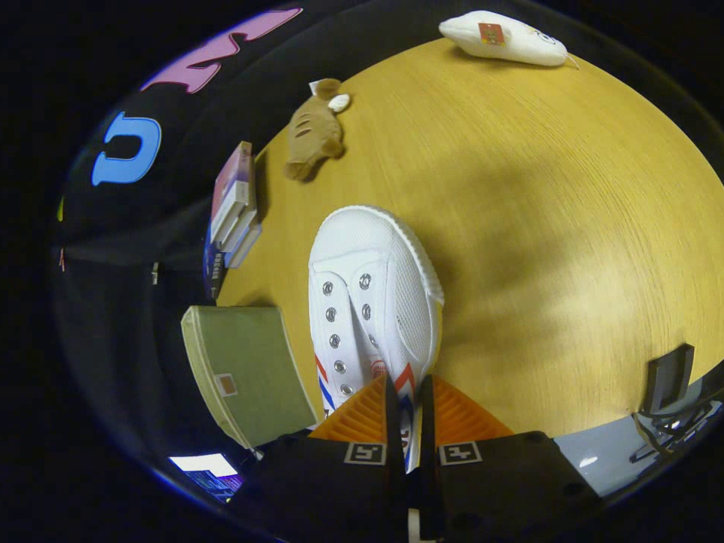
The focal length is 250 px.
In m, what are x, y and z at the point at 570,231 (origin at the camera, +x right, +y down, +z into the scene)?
(0.133, -0.033, 0.117)

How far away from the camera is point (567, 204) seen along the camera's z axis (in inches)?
4.58

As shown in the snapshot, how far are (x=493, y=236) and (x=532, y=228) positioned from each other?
0.030 meters

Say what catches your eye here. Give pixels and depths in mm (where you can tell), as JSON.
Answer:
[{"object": "white canvas sneaker", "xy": [374, 301]}, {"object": "green storage box", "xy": [248, 373]}, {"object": "round wooden table", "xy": [565, 227], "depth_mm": 120}]

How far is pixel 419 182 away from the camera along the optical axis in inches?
8.03

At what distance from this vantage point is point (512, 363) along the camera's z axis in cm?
14.7

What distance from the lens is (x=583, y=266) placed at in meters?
0.113

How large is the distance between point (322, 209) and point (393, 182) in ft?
0.350

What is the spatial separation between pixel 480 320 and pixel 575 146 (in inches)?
6.83

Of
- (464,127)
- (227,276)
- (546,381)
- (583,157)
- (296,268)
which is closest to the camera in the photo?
(583,157)

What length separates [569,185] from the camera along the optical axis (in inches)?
4.45

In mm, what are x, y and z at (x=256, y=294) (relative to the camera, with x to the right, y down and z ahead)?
(-196, 45, 423)

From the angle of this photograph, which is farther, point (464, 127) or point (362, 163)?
point (362, 163)

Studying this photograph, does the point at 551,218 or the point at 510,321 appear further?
the point at 510,321

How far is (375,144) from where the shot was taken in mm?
244

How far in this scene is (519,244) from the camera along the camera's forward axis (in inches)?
5.75

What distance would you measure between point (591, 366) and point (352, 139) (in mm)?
358

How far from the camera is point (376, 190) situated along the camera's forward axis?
238 mm
